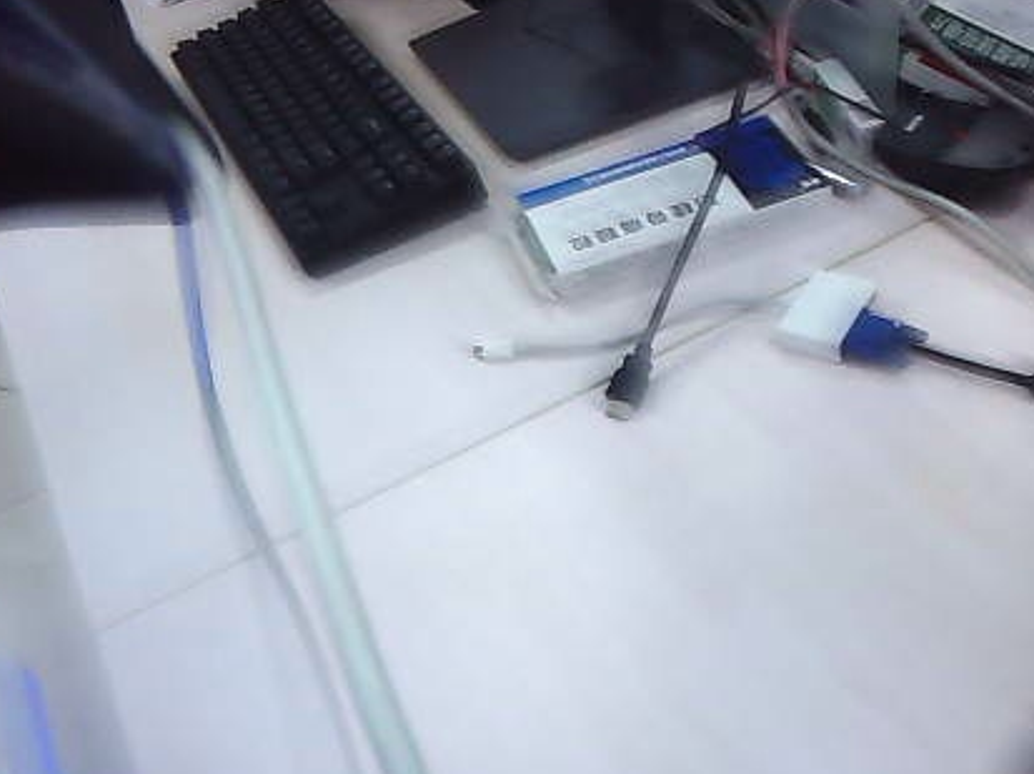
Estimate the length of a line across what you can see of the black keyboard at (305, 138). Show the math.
True size ≈ 13.1 cm
Opposite edges: (249, 174), (396, 82)
Size in pixels = √((396 − 249)² + (174 − 82)²) = 173 px
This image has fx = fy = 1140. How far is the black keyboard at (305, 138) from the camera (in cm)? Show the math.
Distance = focal length × true size ÷ size in pixels = 1140 × 13.1 ÷ 173 = 86.3 cm
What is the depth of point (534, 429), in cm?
64.9
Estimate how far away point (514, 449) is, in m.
0.640
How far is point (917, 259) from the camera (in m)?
0.701
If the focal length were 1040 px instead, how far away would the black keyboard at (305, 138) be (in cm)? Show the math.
Distance = focal length × true size ÷ size in pixels = 1040 × 13.1 ÷ 173 = 78.8 cm
